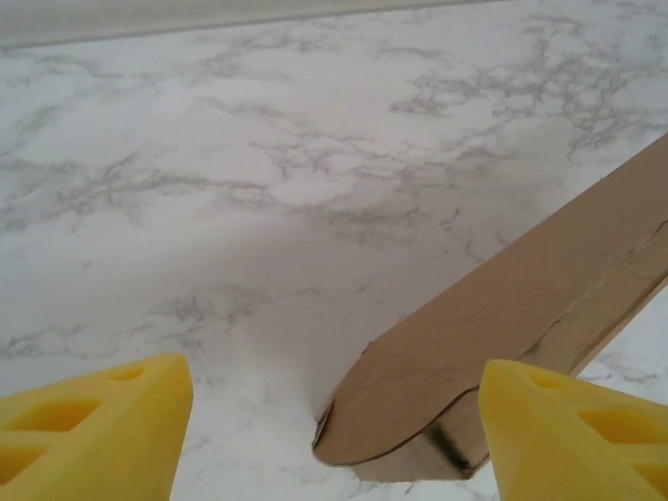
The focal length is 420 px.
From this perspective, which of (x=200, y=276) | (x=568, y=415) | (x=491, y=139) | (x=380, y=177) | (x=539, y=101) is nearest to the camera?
(x=568, y=415)

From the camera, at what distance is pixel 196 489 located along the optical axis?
0.869ft

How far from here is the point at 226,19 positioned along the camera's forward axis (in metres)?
0.503

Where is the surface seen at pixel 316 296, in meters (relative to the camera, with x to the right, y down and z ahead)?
(-0.014, 0.037, 0.337)

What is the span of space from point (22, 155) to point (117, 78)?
0.123 meters

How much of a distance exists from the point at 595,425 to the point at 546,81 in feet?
1.748

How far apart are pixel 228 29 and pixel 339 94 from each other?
0.161 m

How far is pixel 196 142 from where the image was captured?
400 mm

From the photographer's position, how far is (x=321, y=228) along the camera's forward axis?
36.8cm

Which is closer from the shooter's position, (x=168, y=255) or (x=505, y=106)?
(x=168, y=255)

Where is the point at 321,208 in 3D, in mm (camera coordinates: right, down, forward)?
(-12, -38, 378)

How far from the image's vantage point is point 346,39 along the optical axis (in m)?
0.497

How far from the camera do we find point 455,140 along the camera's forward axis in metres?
0.437

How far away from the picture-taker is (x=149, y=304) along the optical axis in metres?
0.319

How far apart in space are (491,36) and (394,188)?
29.3 centimetres

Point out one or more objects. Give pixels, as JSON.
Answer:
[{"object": "paper box", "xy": [505, 304]}]

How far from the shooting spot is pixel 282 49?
477mm

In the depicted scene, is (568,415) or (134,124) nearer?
(568,415)
